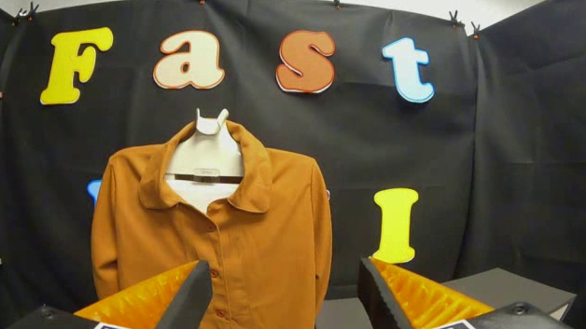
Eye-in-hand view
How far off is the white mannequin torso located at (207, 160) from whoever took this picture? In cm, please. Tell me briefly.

Roughly 51.0 centimeters from the viewpoint.

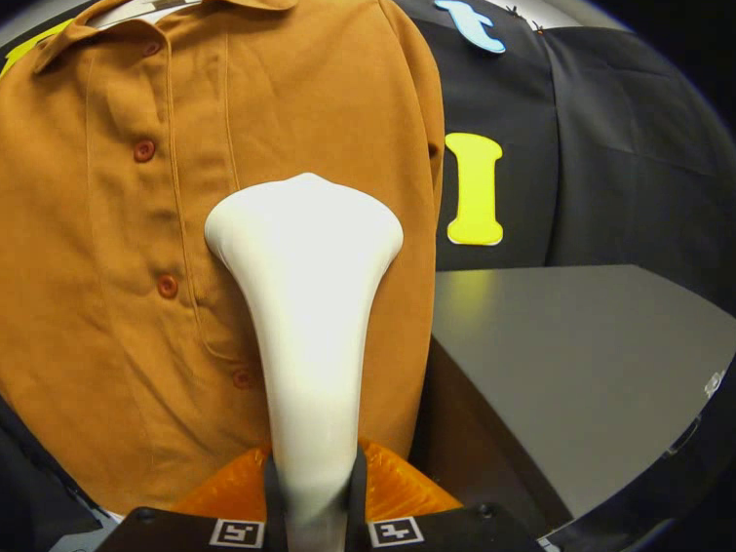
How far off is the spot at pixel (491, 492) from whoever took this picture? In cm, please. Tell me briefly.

Roughly 12.1 centimeters from the viewpoint.

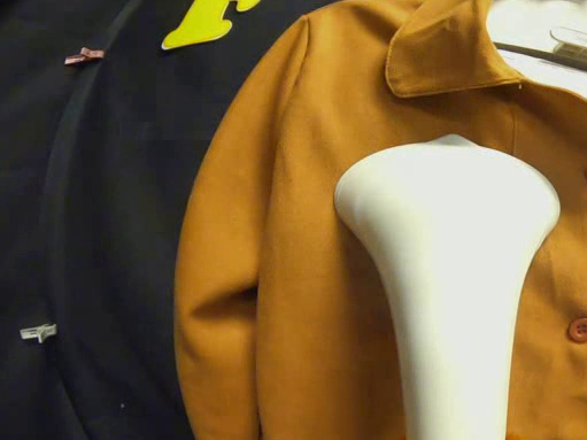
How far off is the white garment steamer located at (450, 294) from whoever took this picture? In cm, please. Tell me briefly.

Roughly 10.2 centimeters from the viewpoint.

